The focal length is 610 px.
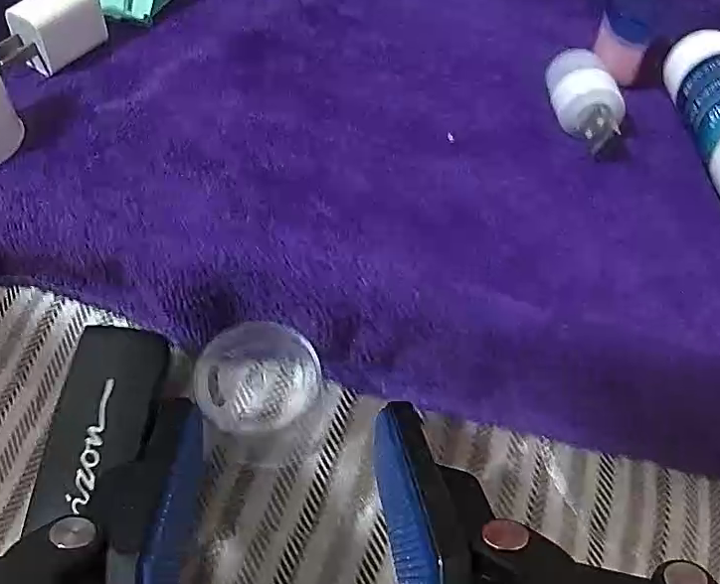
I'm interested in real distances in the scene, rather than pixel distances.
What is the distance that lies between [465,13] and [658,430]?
18.1 cm

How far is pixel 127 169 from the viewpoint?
169mm

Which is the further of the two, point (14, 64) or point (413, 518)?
point (14, 64)

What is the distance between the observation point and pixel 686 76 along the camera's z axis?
0.18 m

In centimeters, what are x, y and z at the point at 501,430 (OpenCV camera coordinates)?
(3.3, 3.2, 13.6)

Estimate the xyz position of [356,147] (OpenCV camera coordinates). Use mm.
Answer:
(-1, -43, 179)

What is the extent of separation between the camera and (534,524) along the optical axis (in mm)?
123

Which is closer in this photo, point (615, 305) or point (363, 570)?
point (363, 570)

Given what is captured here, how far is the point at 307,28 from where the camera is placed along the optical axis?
216 millimetres

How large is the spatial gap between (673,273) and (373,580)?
11.6 centimetres

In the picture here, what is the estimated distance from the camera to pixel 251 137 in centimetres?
17.9

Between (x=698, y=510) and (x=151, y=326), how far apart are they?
13.6 cm

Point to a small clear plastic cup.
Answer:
(262,397)

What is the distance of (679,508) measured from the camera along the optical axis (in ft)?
0.41

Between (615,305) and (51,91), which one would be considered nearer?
(615,305)

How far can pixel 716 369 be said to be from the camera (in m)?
0.10

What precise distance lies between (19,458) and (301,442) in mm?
67

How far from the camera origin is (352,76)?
0.20 metres

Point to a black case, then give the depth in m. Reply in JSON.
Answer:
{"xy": [102, 432], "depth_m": 0.108}
